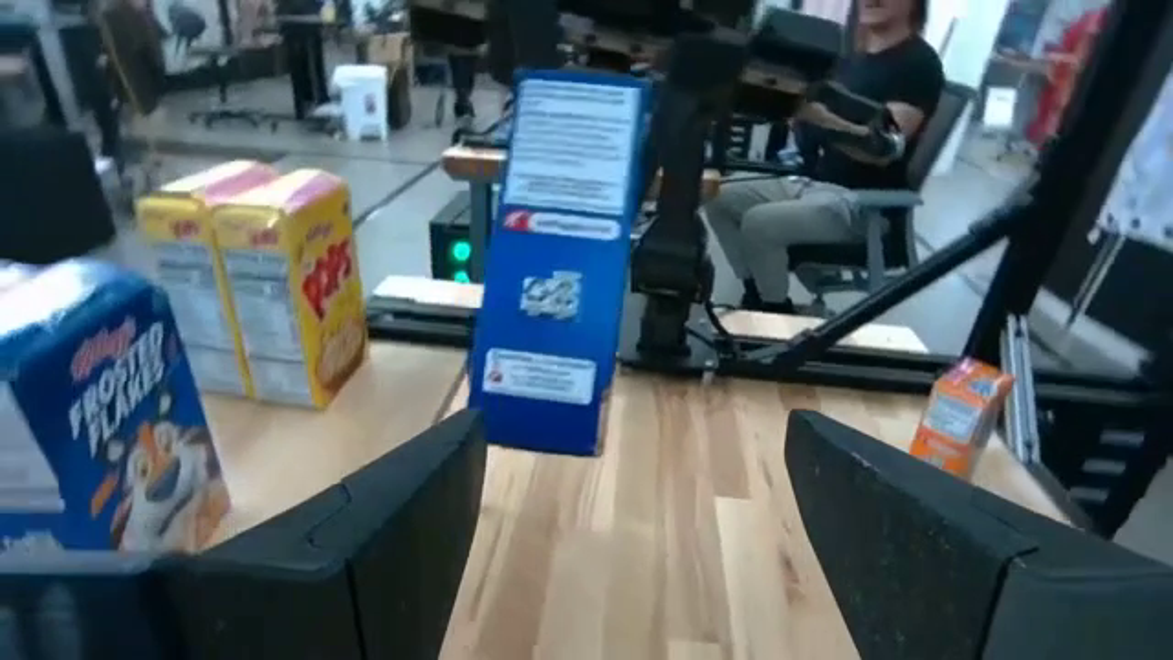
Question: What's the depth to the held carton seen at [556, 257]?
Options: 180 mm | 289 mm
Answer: 180 mm

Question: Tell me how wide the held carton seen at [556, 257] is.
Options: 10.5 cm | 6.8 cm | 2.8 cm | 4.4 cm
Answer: 4.4 cm

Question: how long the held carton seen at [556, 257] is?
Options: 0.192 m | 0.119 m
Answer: 0.119 m

